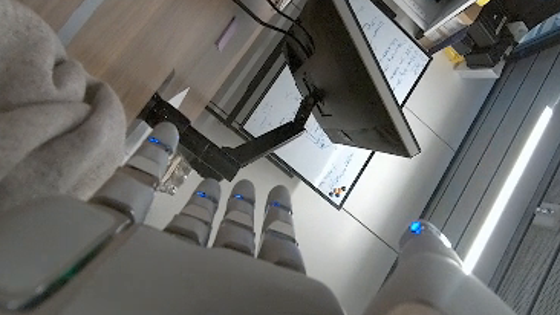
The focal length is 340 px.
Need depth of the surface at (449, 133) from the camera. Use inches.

97.9 inches.

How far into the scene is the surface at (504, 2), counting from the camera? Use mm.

2234 millimeters.

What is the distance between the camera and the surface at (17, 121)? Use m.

0.142 meters.

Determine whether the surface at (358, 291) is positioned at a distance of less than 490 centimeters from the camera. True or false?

True.

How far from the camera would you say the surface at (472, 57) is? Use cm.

237.4 centimeters.

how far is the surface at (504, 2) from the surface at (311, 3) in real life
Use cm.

220.9 centimeters.

